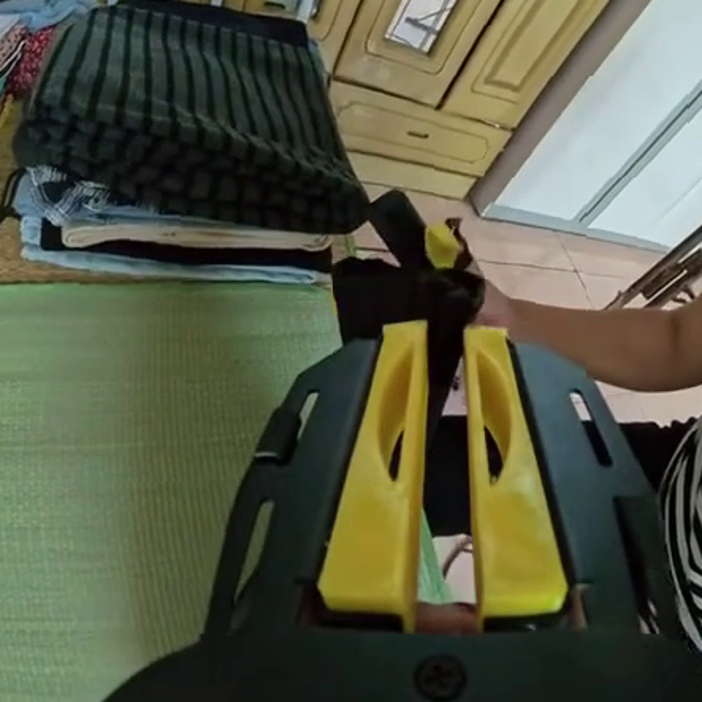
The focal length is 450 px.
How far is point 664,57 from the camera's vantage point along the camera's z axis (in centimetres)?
125.2

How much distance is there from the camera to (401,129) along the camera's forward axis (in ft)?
5.290

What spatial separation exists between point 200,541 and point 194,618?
0.076 metres

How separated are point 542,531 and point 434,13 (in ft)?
5.459

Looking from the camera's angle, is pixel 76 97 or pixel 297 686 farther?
pixel 76 97

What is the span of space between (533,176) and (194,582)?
80.04 inches

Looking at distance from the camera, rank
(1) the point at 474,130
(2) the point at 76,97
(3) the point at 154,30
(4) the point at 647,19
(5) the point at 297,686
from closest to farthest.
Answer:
(5) the point at 297,686
(2) the point at 76,97
(3) the point at 154,30
(4) the point at 647,19
(1) the point at 474,130

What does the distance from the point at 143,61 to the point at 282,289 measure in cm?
35.7

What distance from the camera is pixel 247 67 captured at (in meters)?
0.615

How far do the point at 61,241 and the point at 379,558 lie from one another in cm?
58.8

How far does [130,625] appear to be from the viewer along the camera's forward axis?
0.351 meters

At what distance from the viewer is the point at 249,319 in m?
0.568

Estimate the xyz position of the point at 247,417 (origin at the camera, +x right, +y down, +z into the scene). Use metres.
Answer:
(-0.116, 0.073, 0.498)

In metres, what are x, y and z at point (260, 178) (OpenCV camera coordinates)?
(-0.110, -0.198, 0.502)

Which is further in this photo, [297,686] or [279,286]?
[279,286]

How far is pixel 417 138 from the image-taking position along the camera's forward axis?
1.662 m

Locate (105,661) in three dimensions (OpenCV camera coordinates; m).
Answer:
(-0.240, 0.277, 0.326)

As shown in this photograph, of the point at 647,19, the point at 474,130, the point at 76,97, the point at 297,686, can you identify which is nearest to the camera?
the point at 297,686

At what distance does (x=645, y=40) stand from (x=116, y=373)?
193.2 centimetres

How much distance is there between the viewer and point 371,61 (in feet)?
4.444

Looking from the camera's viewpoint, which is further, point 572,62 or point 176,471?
point 572,62

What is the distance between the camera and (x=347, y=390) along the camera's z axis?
101 mm

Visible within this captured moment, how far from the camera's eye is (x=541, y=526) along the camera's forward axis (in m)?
0.068
